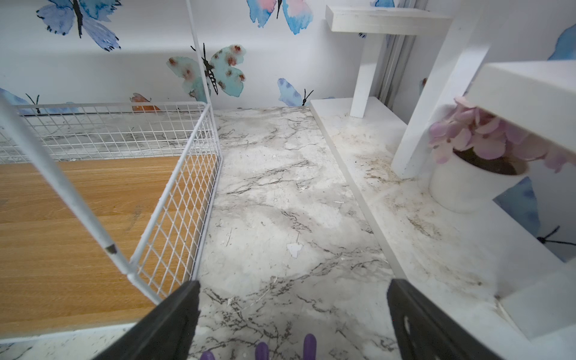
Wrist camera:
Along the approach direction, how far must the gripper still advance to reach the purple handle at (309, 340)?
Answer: about 1.1 centimetres
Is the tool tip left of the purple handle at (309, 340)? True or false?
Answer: true
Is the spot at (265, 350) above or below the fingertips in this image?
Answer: below
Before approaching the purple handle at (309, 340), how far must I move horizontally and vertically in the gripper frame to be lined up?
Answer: right 1.2 centimetres, down 5.9 centimetres
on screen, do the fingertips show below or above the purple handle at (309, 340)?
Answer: above
